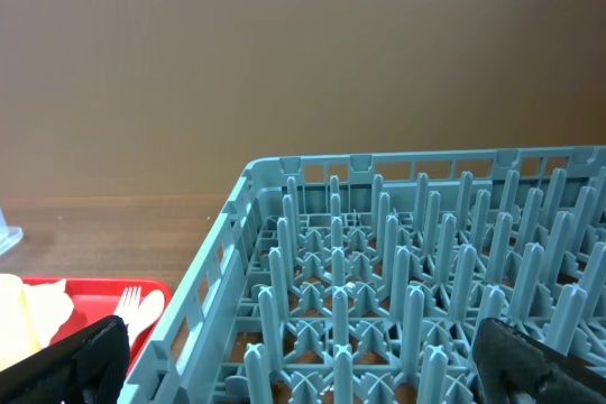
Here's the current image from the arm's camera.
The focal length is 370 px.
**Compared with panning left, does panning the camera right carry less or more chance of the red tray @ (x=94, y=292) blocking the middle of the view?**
less

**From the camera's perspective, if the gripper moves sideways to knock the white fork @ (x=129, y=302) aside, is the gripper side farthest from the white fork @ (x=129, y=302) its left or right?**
right

